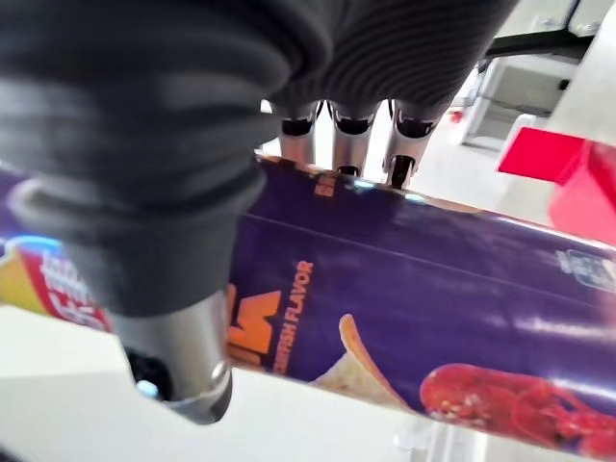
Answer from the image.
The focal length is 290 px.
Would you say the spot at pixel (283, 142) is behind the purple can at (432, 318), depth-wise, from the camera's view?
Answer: Yes
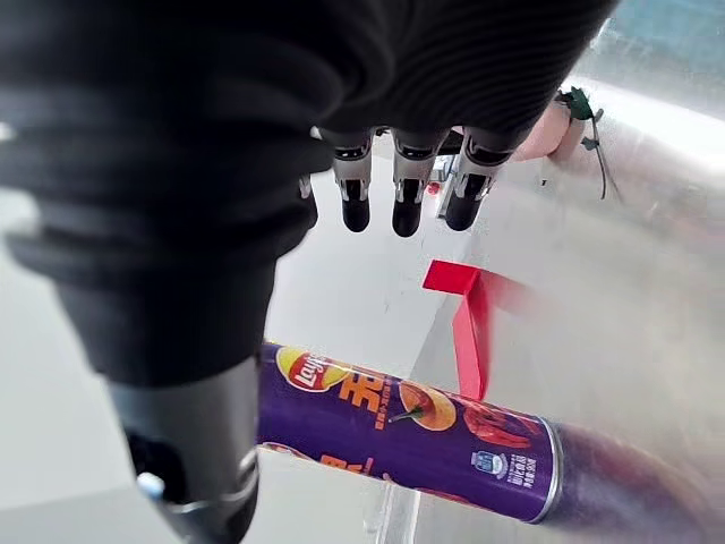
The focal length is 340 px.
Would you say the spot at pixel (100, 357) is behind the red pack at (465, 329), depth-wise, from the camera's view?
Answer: No
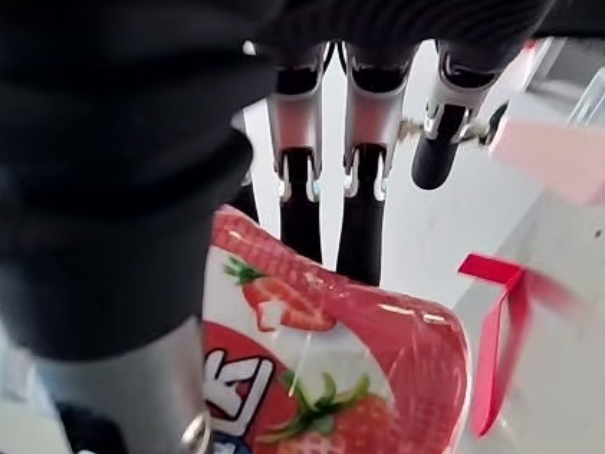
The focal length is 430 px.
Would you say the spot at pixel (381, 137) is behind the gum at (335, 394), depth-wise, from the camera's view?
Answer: Yes
